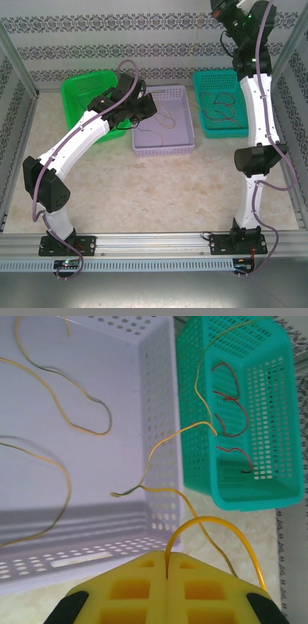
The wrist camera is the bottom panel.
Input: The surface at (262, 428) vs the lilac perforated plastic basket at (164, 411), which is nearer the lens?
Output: The lilac perforated plastic basket at (164, 411).
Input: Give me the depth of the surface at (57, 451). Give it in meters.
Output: 0.331 m.
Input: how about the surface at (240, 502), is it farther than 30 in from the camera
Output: No.
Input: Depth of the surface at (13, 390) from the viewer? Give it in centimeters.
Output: 30.9 cm.
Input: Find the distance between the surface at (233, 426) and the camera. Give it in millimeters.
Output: 534 mm.
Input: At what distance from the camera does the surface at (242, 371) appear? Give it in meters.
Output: 0.571 m.
